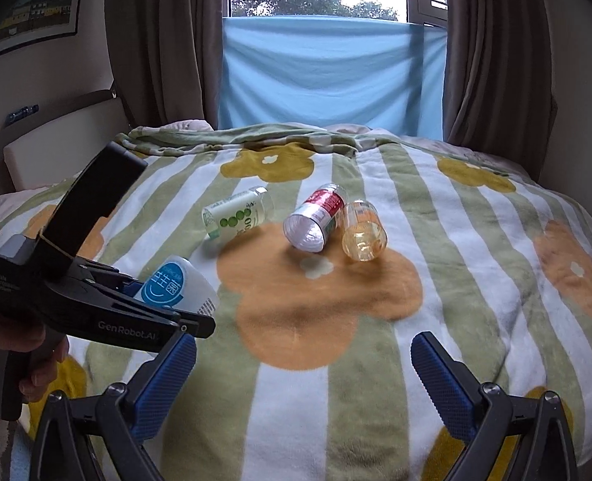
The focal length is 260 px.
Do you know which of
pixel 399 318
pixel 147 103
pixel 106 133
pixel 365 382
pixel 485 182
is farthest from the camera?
pixel 147 103

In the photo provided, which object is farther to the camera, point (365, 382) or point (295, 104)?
point (295, 104)

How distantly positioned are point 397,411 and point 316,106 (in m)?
1.206

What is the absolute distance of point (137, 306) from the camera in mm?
131

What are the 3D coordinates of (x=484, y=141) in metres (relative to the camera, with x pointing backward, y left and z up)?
(-0.871, -0.852, 0.477)

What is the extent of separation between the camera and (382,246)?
1.073ft

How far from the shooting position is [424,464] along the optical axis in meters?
0.126

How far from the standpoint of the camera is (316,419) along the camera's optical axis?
17.7 centimetres

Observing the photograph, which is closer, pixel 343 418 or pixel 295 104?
pixel 343 418

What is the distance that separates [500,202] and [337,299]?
46.2 cm

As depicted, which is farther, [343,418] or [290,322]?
[290,322]

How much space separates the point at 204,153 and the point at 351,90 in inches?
29.39

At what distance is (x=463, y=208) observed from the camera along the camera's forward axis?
447 millimetres

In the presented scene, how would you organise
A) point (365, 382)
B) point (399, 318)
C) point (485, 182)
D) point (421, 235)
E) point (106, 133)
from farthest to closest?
point (106, 133)
point (485, 182)
point (421, 235)
point (399, 318)
point (365, 382)

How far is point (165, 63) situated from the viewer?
794 millimetres

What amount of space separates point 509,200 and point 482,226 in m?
0.150

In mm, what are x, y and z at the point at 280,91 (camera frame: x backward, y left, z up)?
(-1067, 77, 710)

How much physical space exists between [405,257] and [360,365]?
0.607 ft

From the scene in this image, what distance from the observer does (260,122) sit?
1162 millimetres

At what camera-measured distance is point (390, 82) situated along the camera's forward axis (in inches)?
38.33

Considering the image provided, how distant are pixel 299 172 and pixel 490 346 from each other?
20.67 inches

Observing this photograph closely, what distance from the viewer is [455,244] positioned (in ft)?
1.220

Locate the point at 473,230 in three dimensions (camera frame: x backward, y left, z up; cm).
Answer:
(-40.0, -33.5, 2.6)
